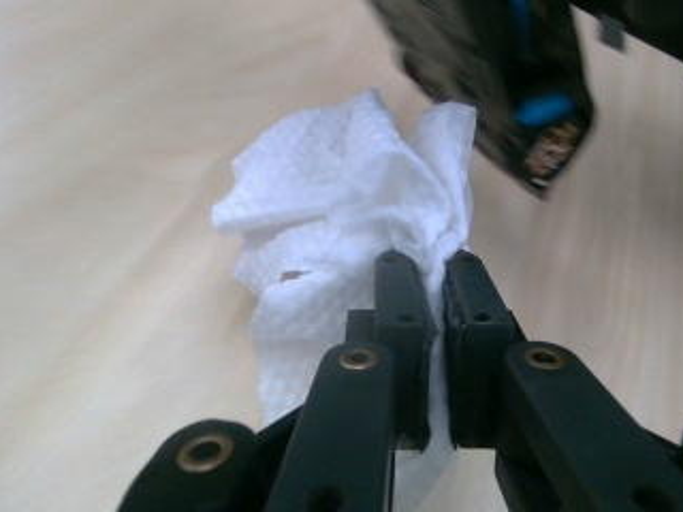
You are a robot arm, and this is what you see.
[request] how far apart the crumpled white wipe at x=340, y=182 and the spot at x=291, y=210
(in cm)
[reply] 1.4
[request] If I'm looking through this camera, how far away is the spot at x=462, y=135 in cm?
[reply] 11.4
[request] Straight-line distance, the spot at x=553, y=295 to the spot at x=541, y=316 in cm?
[reply] 1.4
[request] Would you say the spot at x=342, y=365 or the spot at x=265, y=208 is farther from the camera?
[reply] spot at x=265, y=208
[request] Tell me the distance from the viewpoint to the crumpled white wipe at x=340, y=182. (in cm)
[reply] 11.2
[request] The spot at x=291, y=210 and the spot at x=237, y=80: which one is nearer to the camera?
[reply] spot at x=291, y=210
[request] How far is the spot at x=553, y=295 from me, looking through this camera in cm?
[reply] 18.0
